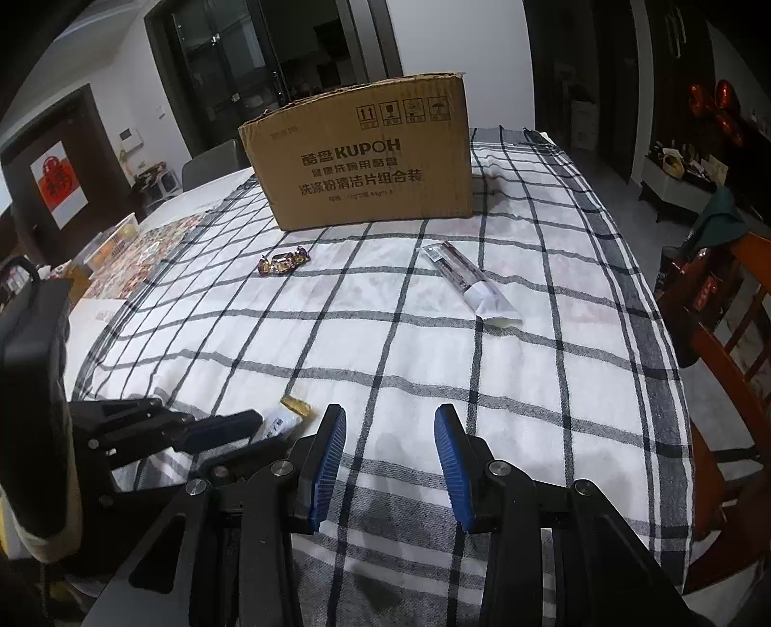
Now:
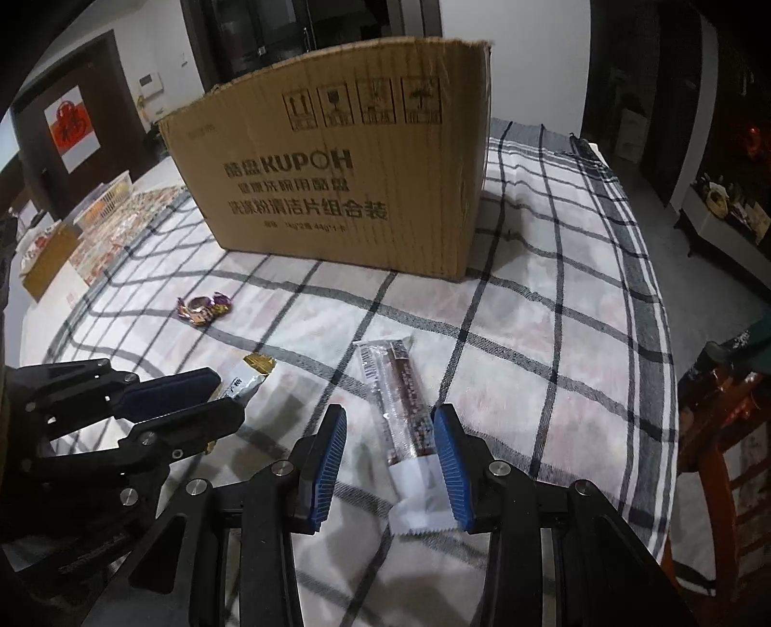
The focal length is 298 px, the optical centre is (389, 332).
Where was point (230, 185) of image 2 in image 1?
[304, 172]
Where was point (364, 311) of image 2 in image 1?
[415, 239]
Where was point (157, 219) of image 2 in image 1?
[191, 236]
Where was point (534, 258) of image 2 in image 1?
[513, 201]
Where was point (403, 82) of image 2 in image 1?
[428, 99]
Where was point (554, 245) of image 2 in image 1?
[524, 194]
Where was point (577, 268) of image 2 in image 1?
[542, 202]
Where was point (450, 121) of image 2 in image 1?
[454, 118]
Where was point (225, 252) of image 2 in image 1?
[285, 233]
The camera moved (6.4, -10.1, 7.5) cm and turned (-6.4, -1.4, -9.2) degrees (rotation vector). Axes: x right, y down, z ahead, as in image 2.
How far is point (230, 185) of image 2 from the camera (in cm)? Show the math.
Match in image 1: (304, 172)
Lens distortion: too large to triangulate
Depth by eye: about 17.6 cm
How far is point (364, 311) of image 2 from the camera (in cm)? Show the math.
Match in image 1: (415, 239)
Lens distortion: small
With the camera's turn undone = (415, 239) rotated by (6.4, 1.4, 9.2) degrees = (442, 207)
Disparity in y = 207 - 311 = -104 px
Pixels from centre = 207 - 332 = -125 px
Depth = (focal length * move down - pixels from centre * move ahead) / disparity = (298 * (-10.1) - (-125) * 7.5) / (-104) = (-3009.8 - (-937.5)) / (-104) = -2072.3 / (-104) = 19.9 cm
